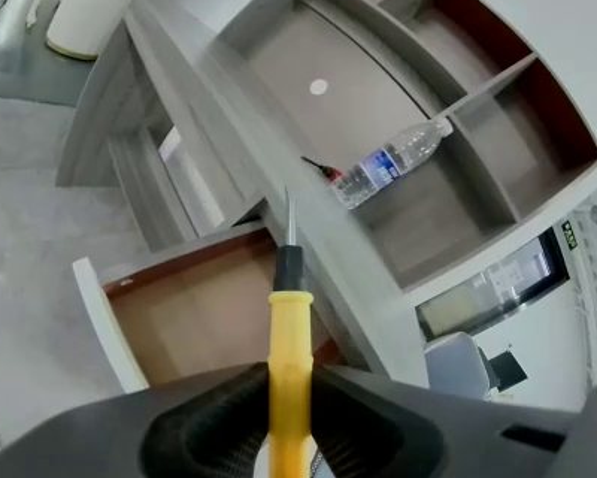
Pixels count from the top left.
Is the surface at (412, 69) in excess of 70 cm from the lens? Yes or no?

No.

Find a yellow screwdriver. Give the pixel, then the depth in centimeters.

(288, 360), 9 cm

